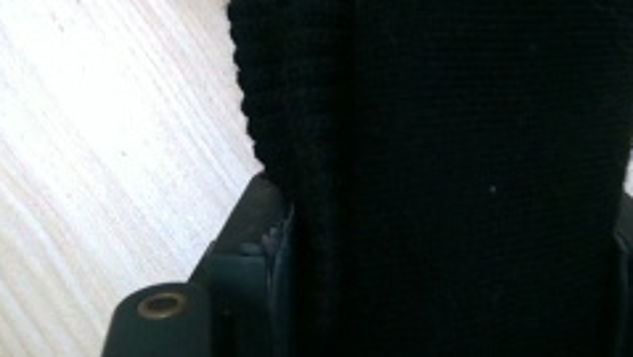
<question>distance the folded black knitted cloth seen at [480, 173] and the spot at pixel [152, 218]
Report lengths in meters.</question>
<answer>0.148 meters.</answer>
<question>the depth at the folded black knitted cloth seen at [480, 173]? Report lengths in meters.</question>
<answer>0.069 meters.</answer>
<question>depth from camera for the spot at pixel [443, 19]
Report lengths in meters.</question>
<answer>0.065 meters.</answer>
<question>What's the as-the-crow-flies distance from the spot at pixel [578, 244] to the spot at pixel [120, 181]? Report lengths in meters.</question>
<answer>0.158 meters.</answer>
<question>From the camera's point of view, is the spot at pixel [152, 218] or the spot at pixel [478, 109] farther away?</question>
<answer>The spot at pixel [152, 218].</answer>
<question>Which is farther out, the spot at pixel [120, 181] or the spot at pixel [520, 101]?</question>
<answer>The spot at pixel [120, 181].</answer>
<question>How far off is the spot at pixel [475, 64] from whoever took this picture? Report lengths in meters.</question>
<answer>0.066 meters.</answer>
